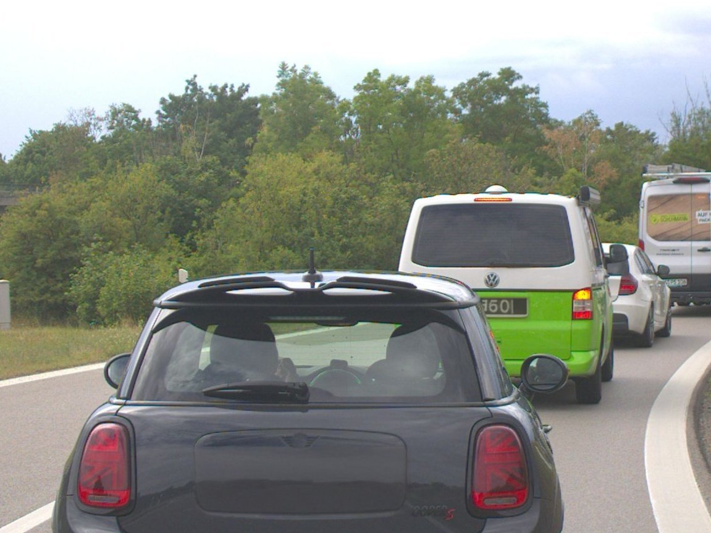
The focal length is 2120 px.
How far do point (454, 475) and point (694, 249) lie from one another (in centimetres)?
3127

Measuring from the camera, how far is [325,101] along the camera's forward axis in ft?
234

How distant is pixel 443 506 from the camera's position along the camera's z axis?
6775mm

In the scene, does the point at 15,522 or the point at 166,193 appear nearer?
the point at 15,522

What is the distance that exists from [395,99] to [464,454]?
6442 centimetres

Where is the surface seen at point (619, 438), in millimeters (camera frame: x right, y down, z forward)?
(2048, 1321, 16362)

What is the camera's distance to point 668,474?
45.8 feet

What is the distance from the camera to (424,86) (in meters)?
72.2

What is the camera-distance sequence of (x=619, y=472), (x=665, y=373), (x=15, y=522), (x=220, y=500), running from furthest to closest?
(x=665, y=373) > (x=619, y=472) > (x=15, y=522) > (x=220, y=500)

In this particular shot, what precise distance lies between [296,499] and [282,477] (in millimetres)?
83

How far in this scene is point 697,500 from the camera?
12.5 meters

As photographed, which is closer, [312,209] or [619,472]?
[619,472]

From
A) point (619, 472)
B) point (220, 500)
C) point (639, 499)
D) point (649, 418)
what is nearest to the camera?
point (220, 500)

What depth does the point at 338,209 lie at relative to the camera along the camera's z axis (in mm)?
57097

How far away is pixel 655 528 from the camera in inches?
441

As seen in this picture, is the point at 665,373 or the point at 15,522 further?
the point at 665,373

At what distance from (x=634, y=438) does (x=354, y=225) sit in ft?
133

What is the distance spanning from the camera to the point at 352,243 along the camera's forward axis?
56.2 meters

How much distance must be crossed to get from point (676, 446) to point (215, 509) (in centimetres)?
983

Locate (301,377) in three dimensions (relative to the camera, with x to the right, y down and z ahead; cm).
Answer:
(-21, 43, 828)

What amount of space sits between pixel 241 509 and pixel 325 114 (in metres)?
65.0

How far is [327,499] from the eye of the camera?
21.6ft

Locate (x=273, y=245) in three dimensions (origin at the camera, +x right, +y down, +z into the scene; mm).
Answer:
(-2218, -563, 57567)
